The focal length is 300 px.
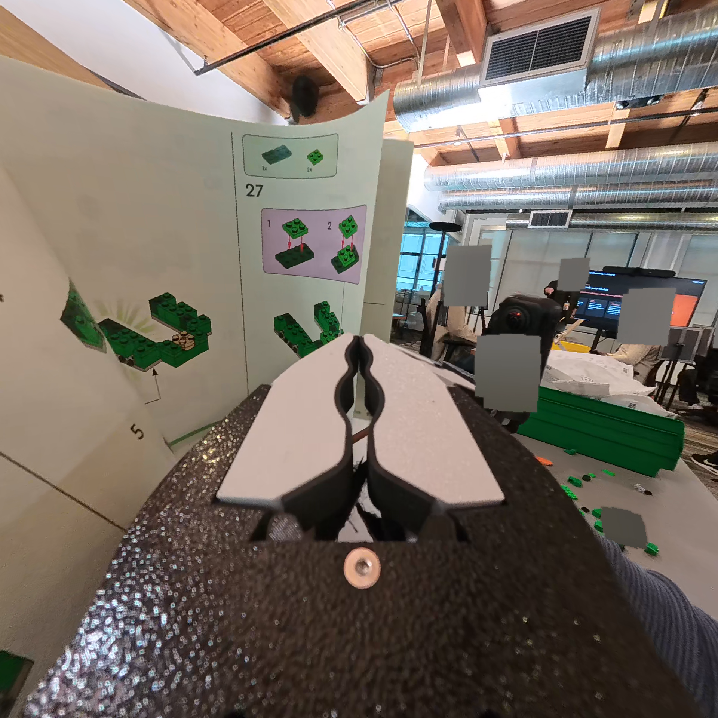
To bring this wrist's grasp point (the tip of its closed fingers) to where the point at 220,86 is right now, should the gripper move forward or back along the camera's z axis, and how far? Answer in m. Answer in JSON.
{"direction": "forward", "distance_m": 3.216}

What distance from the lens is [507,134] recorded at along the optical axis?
360.3 cm

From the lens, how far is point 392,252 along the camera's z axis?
18.5 cm

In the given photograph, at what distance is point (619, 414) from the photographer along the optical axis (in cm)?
61.0

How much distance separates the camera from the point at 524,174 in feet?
14.038

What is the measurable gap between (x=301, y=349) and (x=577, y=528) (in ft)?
0.530

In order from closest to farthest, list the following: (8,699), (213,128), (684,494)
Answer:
1. (8,699)
2. (213,128)
3. (684,494)

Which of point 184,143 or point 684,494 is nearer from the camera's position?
point 184,143

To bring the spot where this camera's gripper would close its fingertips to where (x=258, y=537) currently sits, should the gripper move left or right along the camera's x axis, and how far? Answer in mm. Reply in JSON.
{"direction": "left", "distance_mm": 20}

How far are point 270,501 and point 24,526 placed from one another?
0.194 ft

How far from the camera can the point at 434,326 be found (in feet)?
7.032

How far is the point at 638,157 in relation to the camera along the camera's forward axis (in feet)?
11.786

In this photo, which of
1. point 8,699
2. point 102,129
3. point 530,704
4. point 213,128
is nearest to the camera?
point 530,704

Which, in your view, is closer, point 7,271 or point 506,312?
point 7,271

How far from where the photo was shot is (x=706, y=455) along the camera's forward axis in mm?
2442

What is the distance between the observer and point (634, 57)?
1955mm

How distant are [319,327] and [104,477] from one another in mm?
124

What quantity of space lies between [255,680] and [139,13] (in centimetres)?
453.2

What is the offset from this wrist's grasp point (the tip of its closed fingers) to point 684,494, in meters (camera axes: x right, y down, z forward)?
(0.607, 0.261, 0.418)

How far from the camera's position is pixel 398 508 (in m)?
0.071

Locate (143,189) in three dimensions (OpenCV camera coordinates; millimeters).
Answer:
(-108, -85, 151)

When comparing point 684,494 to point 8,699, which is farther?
point 684,494

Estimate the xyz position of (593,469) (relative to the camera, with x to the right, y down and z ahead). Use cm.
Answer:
(46.9, 22.2, 60.3)

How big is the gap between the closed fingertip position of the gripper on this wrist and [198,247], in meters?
0.108

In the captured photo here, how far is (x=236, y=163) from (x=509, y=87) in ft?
10.025

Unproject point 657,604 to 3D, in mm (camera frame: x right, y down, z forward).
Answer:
(207, 170, 208)

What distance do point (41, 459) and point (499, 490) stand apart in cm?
11.1
